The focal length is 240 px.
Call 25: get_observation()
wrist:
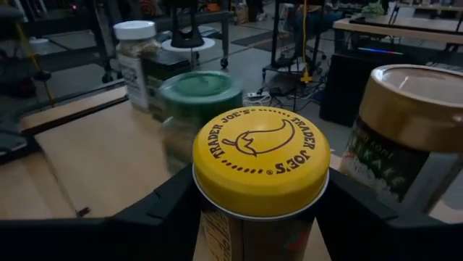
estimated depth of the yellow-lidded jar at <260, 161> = 7 cm
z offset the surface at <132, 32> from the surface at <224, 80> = 13 cm
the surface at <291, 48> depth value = 300 cm
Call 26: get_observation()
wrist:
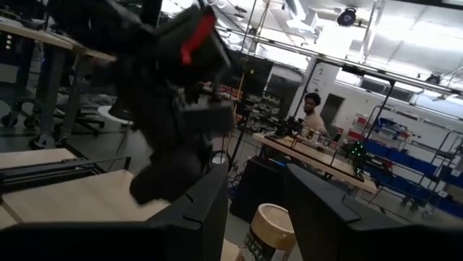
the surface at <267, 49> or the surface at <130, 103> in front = the surface at <130, 103>
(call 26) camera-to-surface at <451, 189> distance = 439 cm
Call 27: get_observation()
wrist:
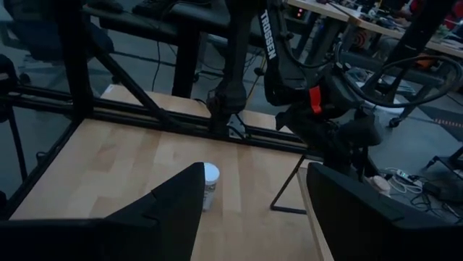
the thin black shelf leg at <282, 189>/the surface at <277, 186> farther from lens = the surface at <277, 186>
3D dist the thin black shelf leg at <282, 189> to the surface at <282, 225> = 8 cm
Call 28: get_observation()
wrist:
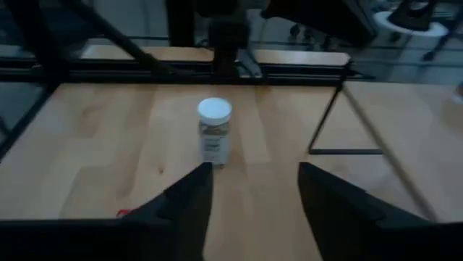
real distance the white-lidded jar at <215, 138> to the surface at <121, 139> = 19 cm
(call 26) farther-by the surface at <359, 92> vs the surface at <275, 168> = 273 cm
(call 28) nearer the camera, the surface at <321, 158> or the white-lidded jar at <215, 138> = the white-lidded jar at <215, 138>
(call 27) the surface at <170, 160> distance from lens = 59 cm
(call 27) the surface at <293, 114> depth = 40 cm
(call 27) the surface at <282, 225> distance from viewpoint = 53 cm
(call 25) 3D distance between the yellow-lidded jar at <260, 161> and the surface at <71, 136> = 26 cm
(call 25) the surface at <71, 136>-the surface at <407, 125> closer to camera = the surface at <407, 125>
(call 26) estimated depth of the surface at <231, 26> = 539 cm
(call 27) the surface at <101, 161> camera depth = 54 cm
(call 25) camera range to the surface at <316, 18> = 243 cm
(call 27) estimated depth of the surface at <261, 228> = 51 cm
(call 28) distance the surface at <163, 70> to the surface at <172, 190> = 48 cm
